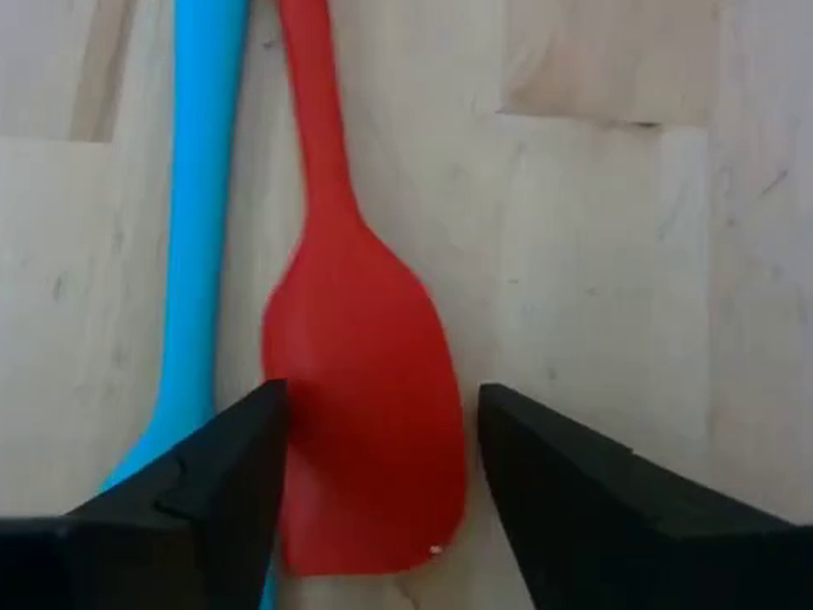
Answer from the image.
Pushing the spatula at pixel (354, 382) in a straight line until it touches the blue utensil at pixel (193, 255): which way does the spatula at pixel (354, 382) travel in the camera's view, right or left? Left
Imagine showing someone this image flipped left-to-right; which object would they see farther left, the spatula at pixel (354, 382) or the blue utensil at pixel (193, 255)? The spatula
